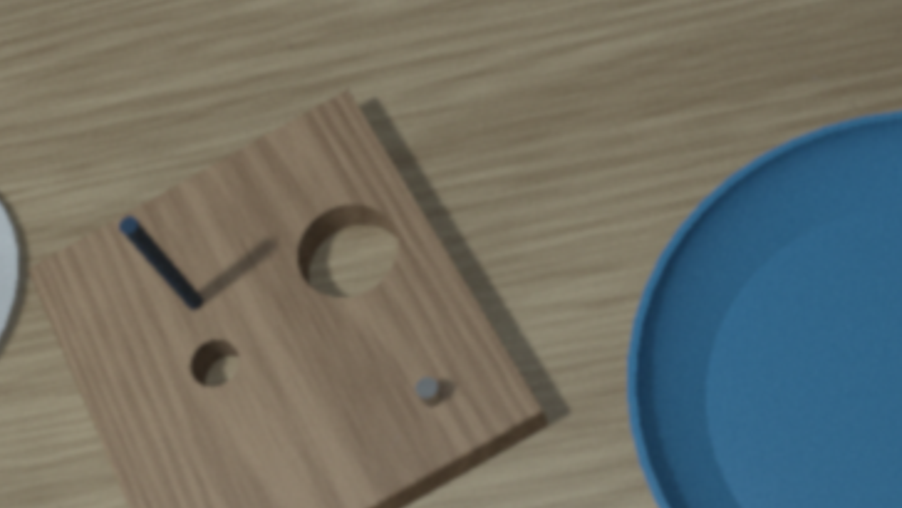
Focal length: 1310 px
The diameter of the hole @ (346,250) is 0.027 m.
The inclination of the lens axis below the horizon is 61°.
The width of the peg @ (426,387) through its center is 0.005 m.
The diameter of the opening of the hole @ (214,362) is 0.013 m.
